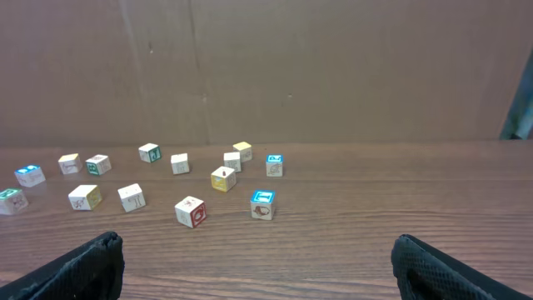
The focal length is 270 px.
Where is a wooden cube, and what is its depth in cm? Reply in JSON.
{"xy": [191, 212], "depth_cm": 37.4}
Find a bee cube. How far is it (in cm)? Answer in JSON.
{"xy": [261, 201], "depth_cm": 38.4}
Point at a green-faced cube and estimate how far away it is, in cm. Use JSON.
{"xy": [13, 202], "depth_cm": 43.6}
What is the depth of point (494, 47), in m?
0.524
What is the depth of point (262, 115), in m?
0.617
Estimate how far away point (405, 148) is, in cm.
58.2
